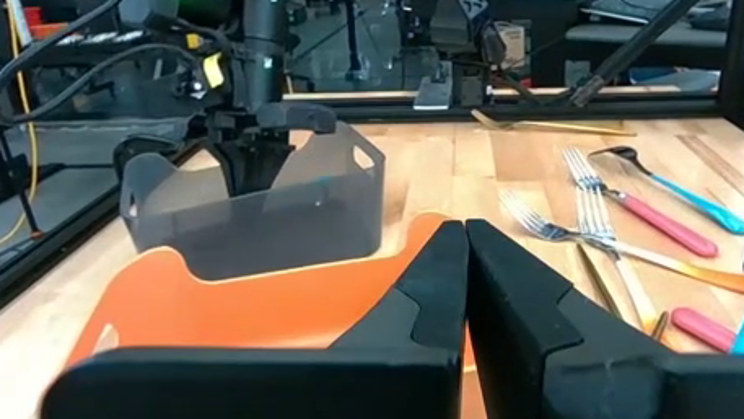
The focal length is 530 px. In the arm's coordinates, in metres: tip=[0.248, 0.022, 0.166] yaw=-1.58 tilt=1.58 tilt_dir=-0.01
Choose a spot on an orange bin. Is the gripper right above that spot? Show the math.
Orange bin: pixel (293, 291)
Going straight down, the gripper lands: below the image
Gap right in the image: about -0.090 m
Gap up in the image: about 0.186 m
Image right, in the arm's axes = (cos(yaw), sin(yaw)) = (cos(-1.58), sin(-1.58)) = (-0.009, -1.000)
Image up, in the arm's axes = (-sin(yaw), cos(yaw)) = (1.000, -0.009)
Move = gap right * image right + gap up * image up = -0.090 * (-0.009, -1.000) + 0.186 * (1.000, -0.009) = (0.187, 0.088) m
New position = tip + move = (0.248, 0.022) + (0.187, 0.088) = (0.435, 0.110) m
Length of the move = sqrt(0.187^2 + 0.088^2) = 0.207 m
Lined up (within 0.02 m)? 0.207 >= 0.02, so no
